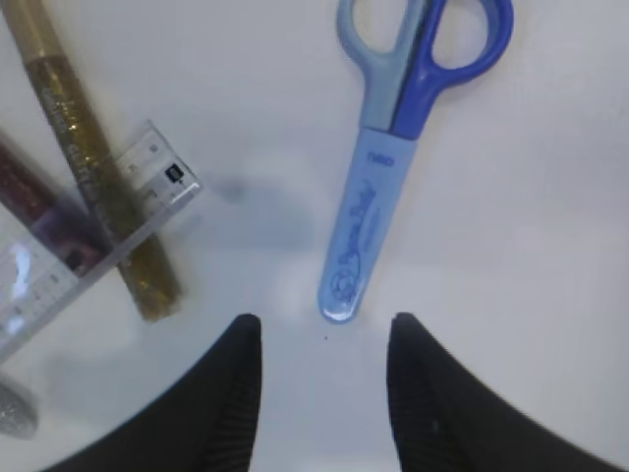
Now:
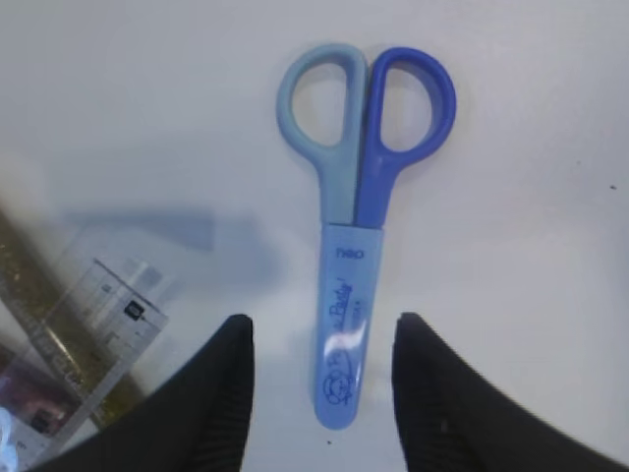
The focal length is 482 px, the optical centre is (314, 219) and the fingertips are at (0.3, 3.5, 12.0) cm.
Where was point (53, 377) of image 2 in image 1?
[92, 222]
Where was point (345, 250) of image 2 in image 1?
[376, 155]
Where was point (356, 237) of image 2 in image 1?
[389, 145]
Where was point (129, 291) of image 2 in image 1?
[173, 155]
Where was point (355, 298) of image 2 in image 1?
[377, 204]
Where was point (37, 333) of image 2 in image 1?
[85, 179]
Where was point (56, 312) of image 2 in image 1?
[107, 163]
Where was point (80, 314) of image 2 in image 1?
[127, 168]
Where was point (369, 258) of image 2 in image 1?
[397, 167]
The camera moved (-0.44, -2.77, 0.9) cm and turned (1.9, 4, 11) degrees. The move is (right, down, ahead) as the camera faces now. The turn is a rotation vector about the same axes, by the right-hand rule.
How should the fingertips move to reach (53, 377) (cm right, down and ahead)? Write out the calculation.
Same point in image 1: (92, 222)
Lens distortion: small
Corrected for the turn = (92, 222) rotated by (-1.9, -4, -11) degrees = (56, 286)
Disparity in y = 286 − 377 = -91 px
Pixels from centre = 286 − 219 = 67 px
Depth = (focal length × move down − pixels from centre × move ahead) ÷ disparity = (482 × (-2.77) − 67 × 0.9) ÷ (-91) = (-1335.14 − 60.3) ÷ (-91) = -1395.44 ÷ (-91) = 15.3 cm
Right of the camera = (x − centre x) × depth ÷ focal length = (53 − 314) × 15.3 ÷ 482 = -8.3 cm
Down from the camera = (y − centre y) × depth ÷ focal length = (377 − 219) × 15.3 ÷ 482 = 5.0 cm
From the fingertips = (right, down, depth) − fingertips = (-8.3, 5.0, 15.3) − (0.3, 3.5, 12.0) = (-8.6, 1.5, 3.3) cm
If I closed now, would that point be between the fingertips? no
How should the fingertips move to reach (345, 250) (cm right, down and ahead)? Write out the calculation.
Same point in image 1: (376, 155)
Lens distortion: small
Corrected for the turn = (376, 155) rotated by (-1.9, -4, -11) degrees = (330, 164)
Disparity in y = 164 − 250 = -86 px
Pixels from centre = 164 − 219 = -55 px
Depth = (focal length × move down − pixels from centre × move ahead) ÷ disparity = (482 × (-2.77) − (-55) × 0.9) ÷ (-86) = (-1335.14 − (-49.5)) ÷ (-86) = -1285.64 ÷ (-86) = 14.9 cm
Right of the camera = (x − centre x) × depth ÷ focal length = (345 − 314) × 14.9 ÷ 482 = 1.0 cm
Down from the camera = (y − centre y) × depth ÷ focal length = (250 − 219) × 14.9 ÷ 482 = 1.0 cm
From the fingertips = (right, down, depth) − fingertips = (1.0, 1.0, 14.9) − (0.3, 3.5, 12.0) = (0.7, -2.5, 2.9) cm
If I closed now, would that point be between the fingertips? no
